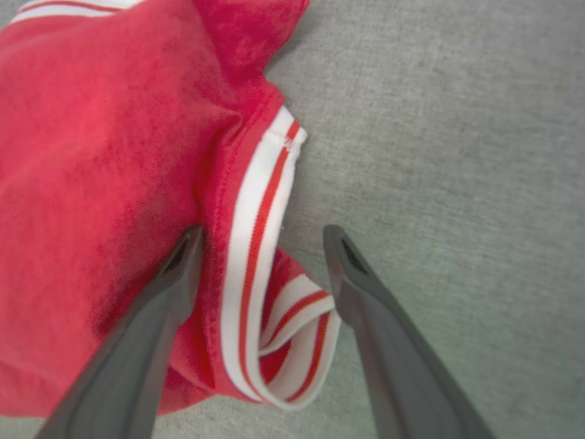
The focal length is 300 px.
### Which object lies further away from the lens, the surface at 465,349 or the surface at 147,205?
surface at 465,349

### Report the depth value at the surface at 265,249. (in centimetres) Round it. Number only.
10

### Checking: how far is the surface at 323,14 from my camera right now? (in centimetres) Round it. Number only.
12

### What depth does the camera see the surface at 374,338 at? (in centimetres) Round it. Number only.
7

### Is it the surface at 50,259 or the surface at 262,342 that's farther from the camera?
surface at 262,342

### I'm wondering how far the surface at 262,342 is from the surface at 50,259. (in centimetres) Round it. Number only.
8

